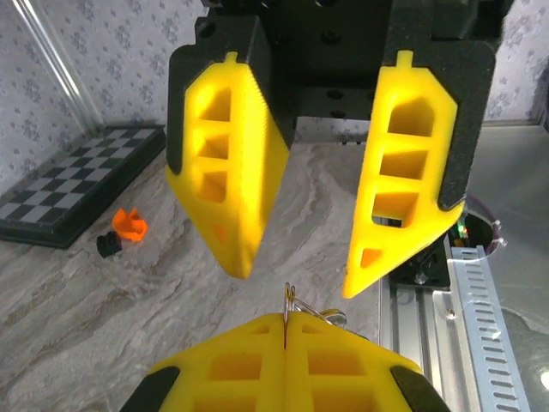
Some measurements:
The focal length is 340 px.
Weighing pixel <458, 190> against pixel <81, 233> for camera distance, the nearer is pixel <458, 190>.
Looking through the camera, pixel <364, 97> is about 13.2 centimetres away.
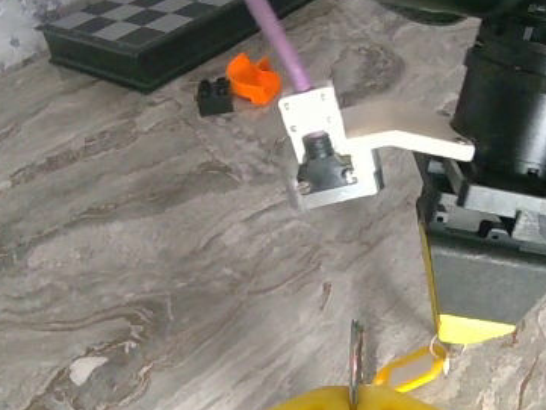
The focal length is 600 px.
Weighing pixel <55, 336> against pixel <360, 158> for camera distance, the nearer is pixel <360, 158>.
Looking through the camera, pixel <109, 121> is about 59.0 centimetres away.
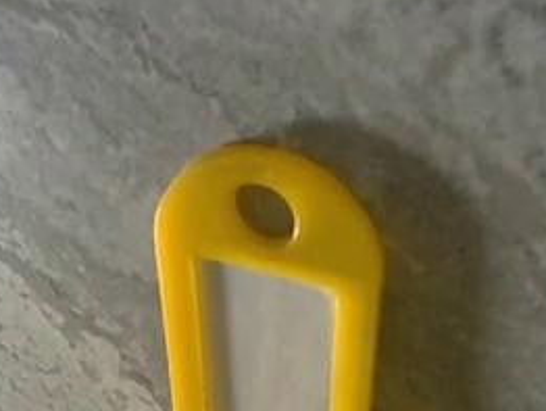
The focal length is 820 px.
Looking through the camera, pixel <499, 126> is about 6.1 centimetres away.
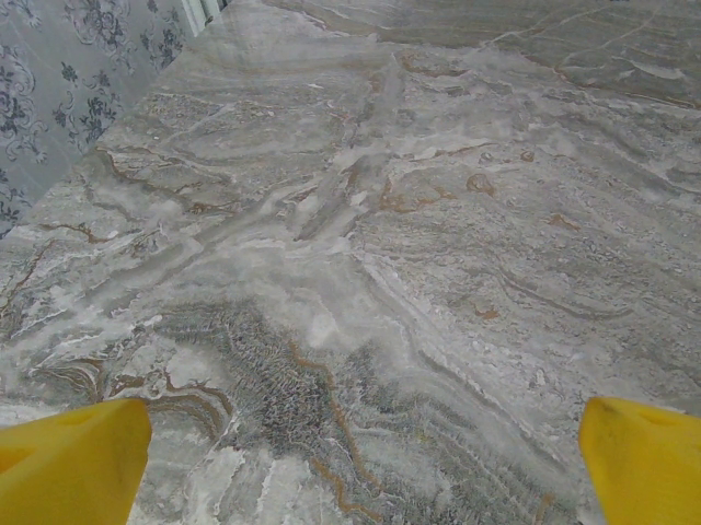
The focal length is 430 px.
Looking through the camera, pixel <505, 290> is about 17.6 centimetres away.
